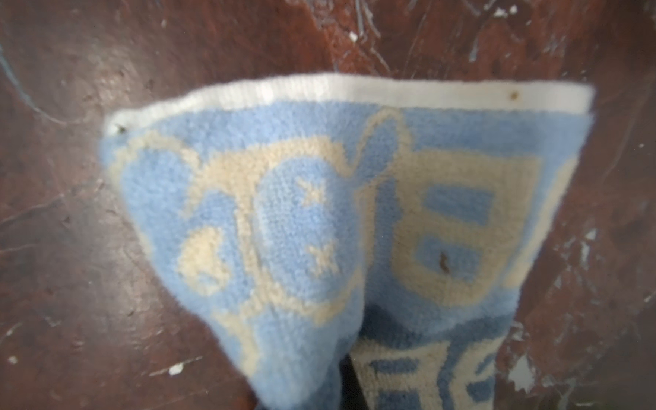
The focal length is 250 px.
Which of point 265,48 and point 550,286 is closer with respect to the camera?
point 265,48

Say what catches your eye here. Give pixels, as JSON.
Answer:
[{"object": "blue cloth", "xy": [330, 207]}]

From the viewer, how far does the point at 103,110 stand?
0.227 feet

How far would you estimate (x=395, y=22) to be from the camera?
0.280ft

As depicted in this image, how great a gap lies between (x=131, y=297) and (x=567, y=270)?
18.4 cm

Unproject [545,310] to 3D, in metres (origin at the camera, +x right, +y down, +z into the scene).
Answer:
(0.103, 0.047, 0.128)

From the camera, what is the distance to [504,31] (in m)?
0.096

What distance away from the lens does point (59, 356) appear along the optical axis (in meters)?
0.078

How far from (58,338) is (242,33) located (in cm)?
10.9

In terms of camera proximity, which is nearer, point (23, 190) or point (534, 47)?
point (23, 190)

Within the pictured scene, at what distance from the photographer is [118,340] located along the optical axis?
0.268 feet

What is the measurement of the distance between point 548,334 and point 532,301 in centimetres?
2.2

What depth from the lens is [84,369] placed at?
0.265 feet

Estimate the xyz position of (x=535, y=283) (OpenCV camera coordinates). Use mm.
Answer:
(95, 34, 123)

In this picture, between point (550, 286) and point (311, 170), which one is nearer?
point (311, 170)

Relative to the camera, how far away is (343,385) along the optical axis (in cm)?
7.0

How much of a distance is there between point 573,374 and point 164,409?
19.6 centimetres

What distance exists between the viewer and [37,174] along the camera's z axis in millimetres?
68
